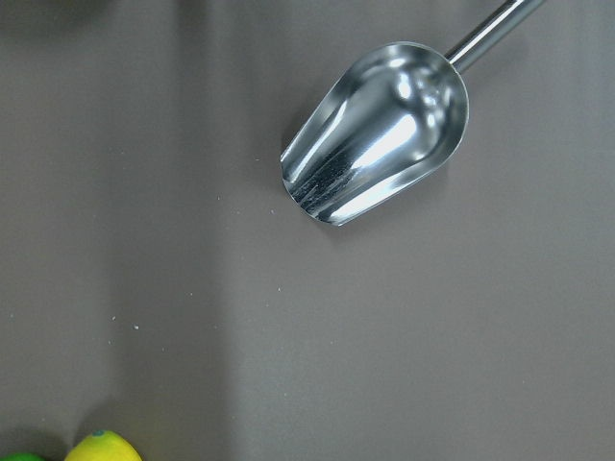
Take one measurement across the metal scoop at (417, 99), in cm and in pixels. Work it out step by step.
True size ≈ 9.0 cm
Opposite edges: (371, 53), (459, 141)
Size in pixels = √((459 - 371)² + (141 - 53)²) = 124 px
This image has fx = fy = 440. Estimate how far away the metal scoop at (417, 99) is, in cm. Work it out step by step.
Distance = focal length · true size / size in pixels = 440 · 9.0 / 124 = 31.9 cm
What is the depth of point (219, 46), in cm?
35.1
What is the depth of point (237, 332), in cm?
36.1
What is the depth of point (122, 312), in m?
0.356
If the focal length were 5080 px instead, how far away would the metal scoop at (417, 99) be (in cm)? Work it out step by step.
Distance = focal length · true size / size in pixels = 5080 · 9.0 / 124 = 368.7 cm
